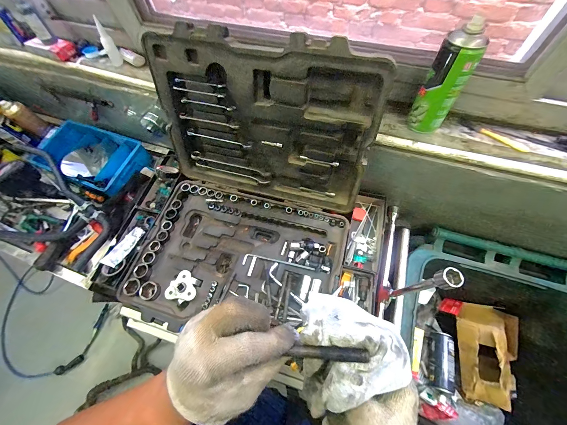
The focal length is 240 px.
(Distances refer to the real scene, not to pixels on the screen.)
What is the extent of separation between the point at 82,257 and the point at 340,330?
756mm

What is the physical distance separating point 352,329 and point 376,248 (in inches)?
17.83

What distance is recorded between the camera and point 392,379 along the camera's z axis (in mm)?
212

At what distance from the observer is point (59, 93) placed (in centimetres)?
86.9

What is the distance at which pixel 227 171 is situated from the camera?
2.205ft

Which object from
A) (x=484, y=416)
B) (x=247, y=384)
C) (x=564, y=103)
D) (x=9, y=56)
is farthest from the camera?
(x=9, y=56)

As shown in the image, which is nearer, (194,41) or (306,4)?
(194,41)

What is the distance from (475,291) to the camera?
815 mm

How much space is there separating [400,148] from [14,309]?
2166mm

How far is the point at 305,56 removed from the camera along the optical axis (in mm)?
432

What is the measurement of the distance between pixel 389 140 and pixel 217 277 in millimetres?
509

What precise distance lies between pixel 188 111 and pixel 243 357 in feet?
1.889

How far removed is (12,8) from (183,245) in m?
0.930

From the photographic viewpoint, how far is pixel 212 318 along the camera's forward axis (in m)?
0.210

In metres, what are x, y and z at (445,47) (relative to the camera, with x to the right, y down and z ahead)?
(0.262, -0.267, 0.396)

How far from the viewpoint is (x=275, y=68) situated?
1.511ft

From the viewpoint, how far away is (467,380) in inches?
27.82

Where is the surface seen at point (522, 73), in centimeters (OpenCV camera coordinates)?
(42.4, -24.6, 43.4)

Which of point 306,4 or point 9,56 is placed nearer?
point 9,56

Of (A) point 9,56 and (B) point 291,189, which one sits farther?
(A) point 9,56

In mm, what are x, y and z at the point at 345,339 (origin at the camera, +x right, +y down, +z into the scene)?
(54, 111, 213)

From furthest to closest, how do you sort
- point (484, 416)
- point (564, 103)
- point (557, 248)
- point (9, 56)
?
point (9, 56) > point (484, 416) > point (557, 248) > point (564, 103)

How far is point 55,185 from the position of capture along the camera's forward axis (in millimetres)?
819
